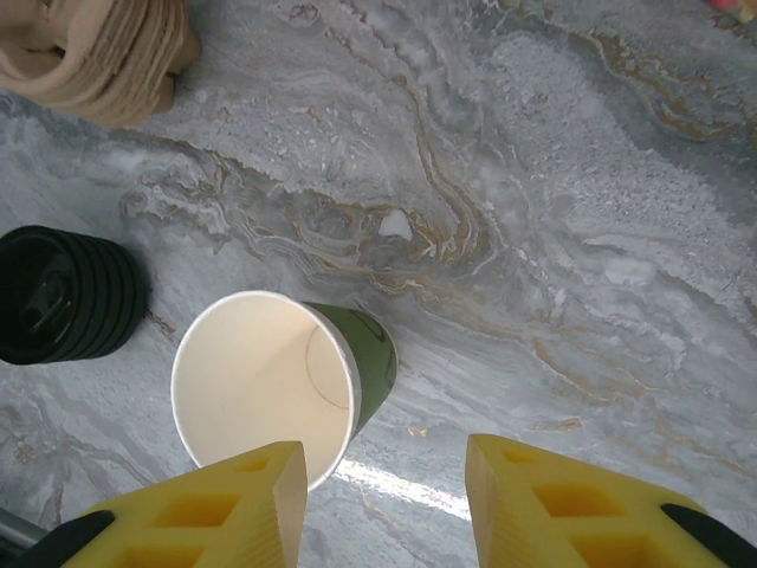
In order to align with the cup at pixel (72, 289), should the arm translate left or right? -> Left.
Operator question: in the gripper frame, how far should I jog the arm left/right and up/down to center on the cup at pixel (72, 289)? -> Left 19.6 centimetres and down 5.5 centimetres.
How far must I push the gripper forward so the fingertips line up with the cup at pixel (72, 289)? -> Around 19.3 centimetres.
